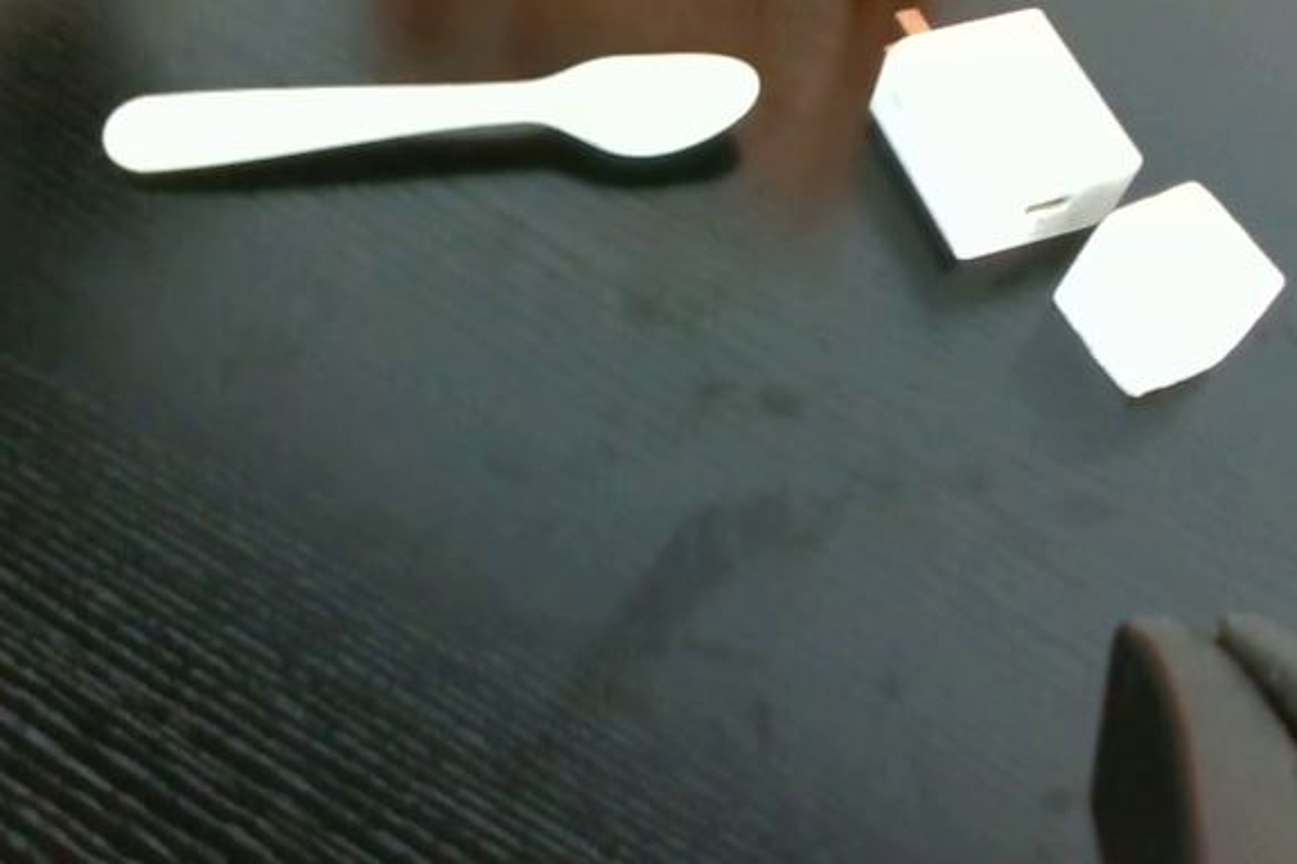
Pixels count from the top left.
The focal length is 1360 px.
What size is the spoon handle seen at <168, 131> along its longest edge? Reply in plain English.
The longest measurement of the spoon handle seen at <168, 131> is around 10.5 cm.
